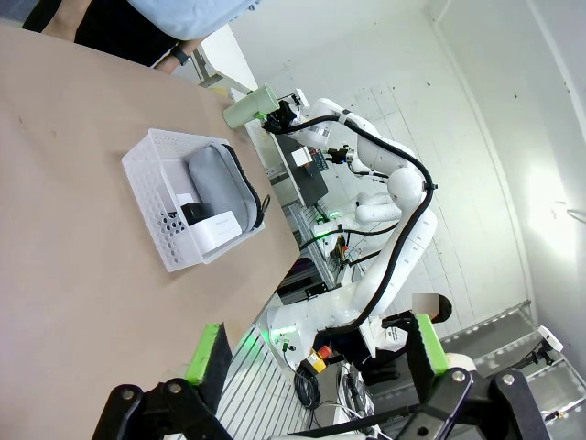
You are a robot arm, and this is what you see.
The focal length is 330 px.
[request] please estimate depth for the small white box seen at <214, 231>
[reply] 20.2 inches
[request] What's nearer the camera in this picture, the cup or the grey pouch?
[reply] The grey pouch
[request] What distance separates the basket from the camera?
[reply] 17.3 inches
